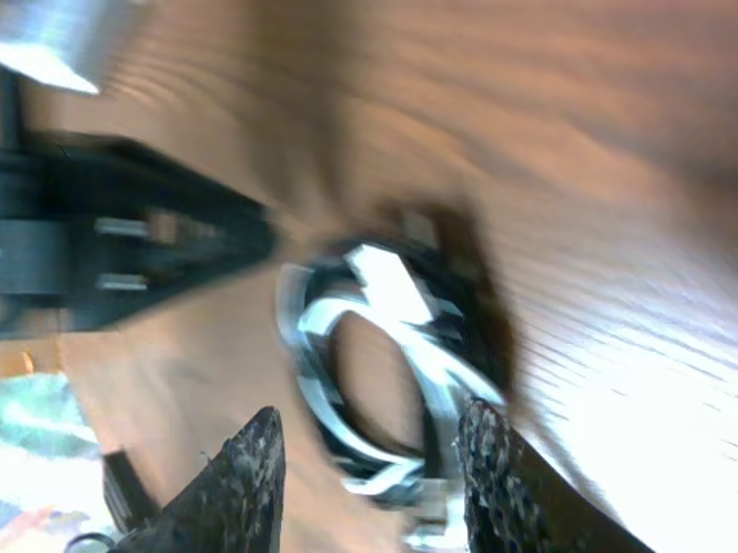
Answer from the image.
Weighing pixel <11, 292> against pixel <628, 137> for camera distance, the nearer is pixel <628, 137>.
The estimated depth of pixel <149, 171> from the camera is 19 cm.
From the lens, pixel <681, 165> is about 13 cm away.
From the viewpoint of this photo, pixel <217, 212> is 20 cm away.
From the viewpoint of this photo, pixel <501, 238> is 17 cm away.
